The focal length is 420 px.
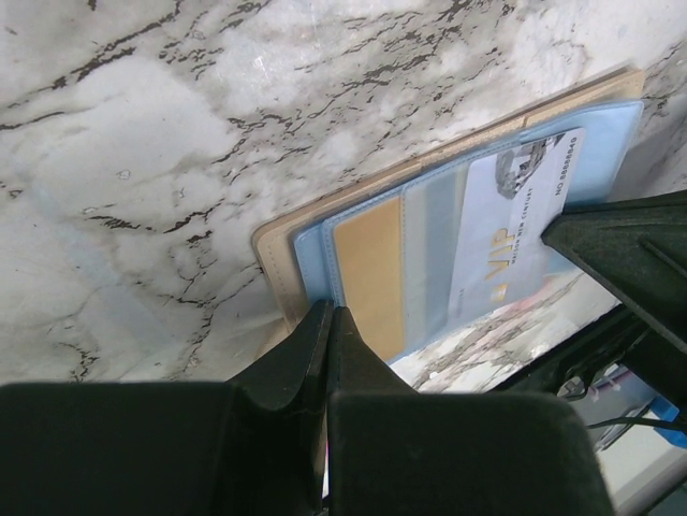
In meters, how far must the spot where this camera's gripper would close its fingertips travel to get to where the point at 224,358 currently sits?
0.04

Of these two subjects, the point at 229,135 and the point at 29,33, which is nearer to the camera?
the point at 29,33

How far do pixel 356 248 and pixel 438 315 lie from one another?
2.63 inches

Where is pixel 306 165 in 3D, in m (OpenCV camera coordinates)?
(-0.011, -0.028, 0.119)

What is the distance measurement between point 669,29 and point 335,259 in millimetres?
156

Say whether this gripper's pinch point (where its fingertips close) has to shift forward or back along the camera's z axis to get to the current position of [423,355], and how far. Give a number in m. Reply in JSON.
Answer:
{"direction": "forward", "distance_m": 0.074}

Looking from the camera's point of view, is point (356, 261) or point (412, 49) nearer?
point (412, 49)

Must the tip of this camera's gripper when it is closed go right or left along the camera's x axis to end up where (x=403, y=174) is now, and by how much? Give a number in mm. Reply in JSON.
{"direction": "right", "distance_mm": 25}

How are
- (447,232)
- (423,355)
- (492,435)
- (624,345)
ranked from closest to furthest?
1. (492,435)
2. (447,232)
3. (423,355)
4. (624,345)

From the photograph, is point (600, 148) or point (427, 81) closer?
point (427, 81)

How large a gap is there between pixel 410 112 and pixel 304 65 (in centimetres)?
3.8

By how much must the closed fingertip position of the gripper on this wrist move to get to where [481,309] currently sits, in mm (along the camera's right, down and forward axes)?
(71, 3, 53)

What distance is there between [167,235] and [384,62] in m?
0.07

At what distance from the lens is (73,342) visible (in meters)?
0.12

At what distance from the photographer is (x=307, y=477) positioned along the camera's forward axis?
2.77 inches

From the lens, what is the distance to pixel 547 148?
0.15 m

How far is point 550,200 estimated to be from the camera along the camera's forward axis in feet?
0.57

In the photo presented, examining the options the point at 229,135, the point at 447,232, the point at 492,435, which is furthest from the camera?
the point at 447,232

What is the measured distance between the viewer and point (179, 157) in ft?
0.33

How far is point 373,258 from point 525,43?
83 millimetres

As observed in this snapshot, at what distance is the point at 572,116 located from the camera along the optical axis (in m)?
0.15

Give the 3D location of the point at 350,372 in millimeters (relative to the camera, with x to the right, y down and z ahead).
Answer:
(1, 22, 85)

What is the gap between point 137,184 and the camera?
99 mm

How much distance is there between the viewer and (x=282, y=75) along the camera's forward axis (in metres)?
0.10

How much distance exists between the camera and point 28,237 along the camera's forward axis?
0.09 metres

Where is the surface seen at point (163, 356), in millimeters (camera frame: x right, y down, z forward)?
(-59, 30, 135)

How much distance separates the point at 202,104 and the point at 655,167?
9.30 inches
